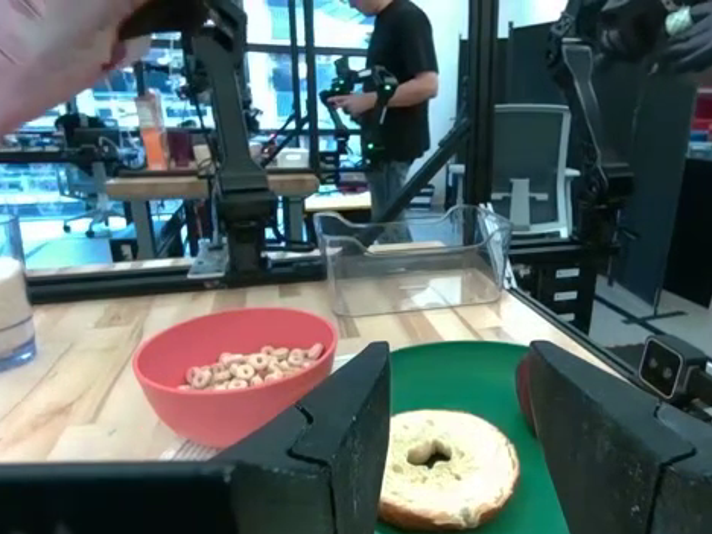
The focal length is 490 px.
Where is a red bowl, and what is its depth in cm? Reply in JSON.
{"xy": [213, 417], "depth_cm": 32.8}
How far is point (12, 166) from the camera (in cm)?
338.5
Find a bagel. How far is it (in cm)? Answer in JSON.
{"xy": [446, 496], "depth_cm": 29.1}
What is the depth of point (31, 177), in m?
3.43
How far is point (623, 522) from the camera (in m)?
0.07
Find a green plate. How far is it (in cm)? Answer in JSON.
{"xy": [449, 375], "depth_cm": 44.9}
